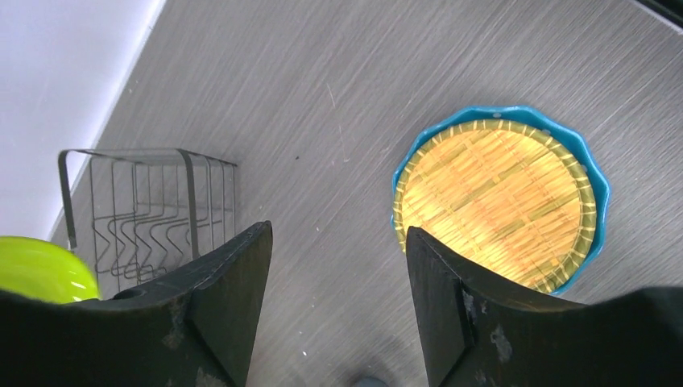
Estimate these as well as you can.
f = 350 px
how far sideways is the woven yellow plate at (x=494, y=189) from the tool tip
I need it in cm.
=> Right: 14.9 centimeters.
my fingertips and the lime-green plate at (x=46, y=274), less than 50 centimeters apart? Return a boolean.
=> True
In gripper-forward terms, how far away is the woven yellow plate at (x=494, y=189) from the tips? I need it in cm.
=> Around 13.6 centimeters.
